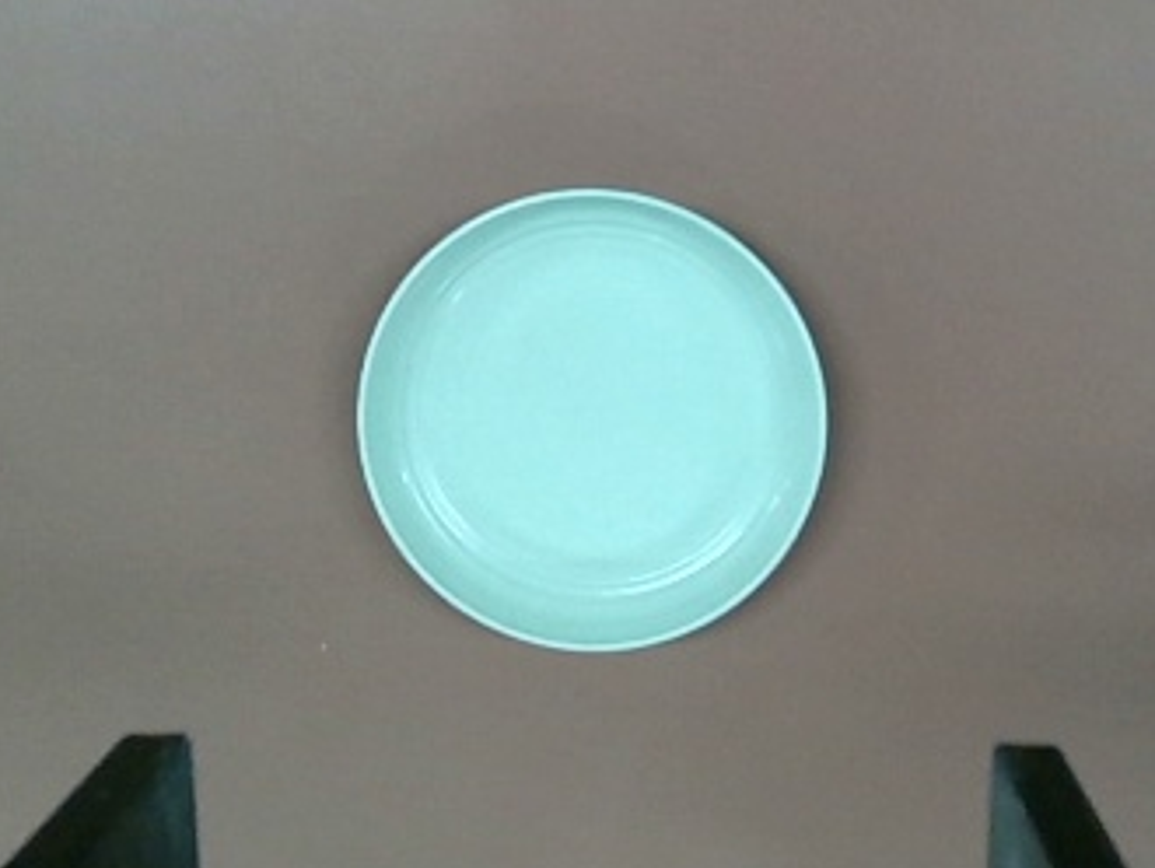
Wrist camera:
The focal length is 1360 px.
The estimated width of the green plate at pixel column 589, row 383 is 7.8 inches.
